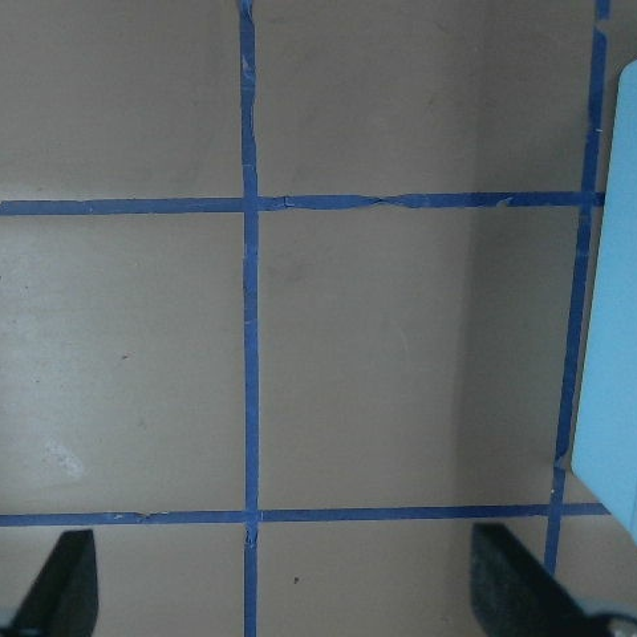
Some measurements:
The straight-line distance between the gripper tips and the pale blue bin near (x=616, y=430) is 0.357 m.
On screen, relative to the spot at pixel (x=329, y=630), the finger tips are higher.
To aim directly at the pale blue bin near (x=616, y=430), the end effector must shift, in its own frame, down.
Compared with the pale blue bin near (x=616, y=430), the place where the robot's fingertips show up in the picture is lower.
